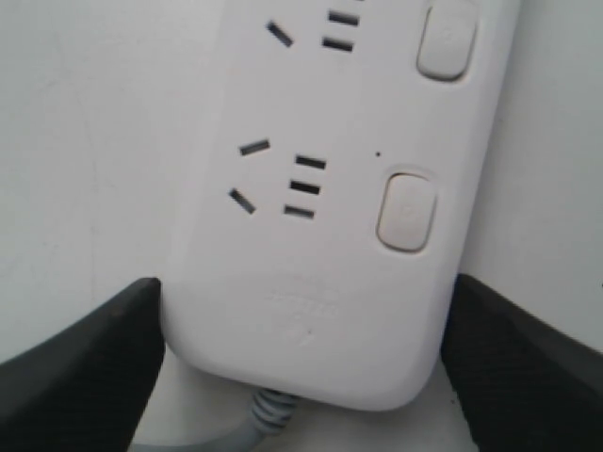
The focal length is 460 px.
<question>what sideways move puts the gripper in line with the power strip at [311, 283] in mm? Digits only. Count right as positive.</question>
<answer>1</answer>
